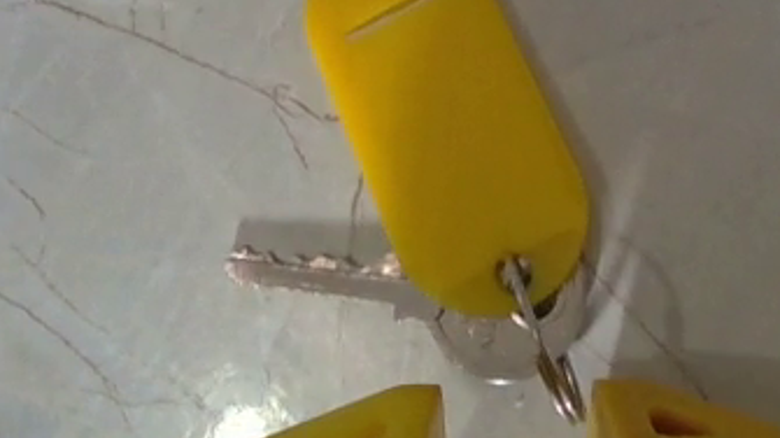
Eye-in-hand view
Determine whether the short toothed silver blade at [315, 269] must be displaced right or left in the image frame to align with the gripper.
right
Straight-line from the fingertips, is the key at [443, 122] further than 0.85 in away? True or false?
true
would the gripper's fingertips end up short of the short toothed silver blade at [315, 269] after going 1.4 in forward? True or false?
false
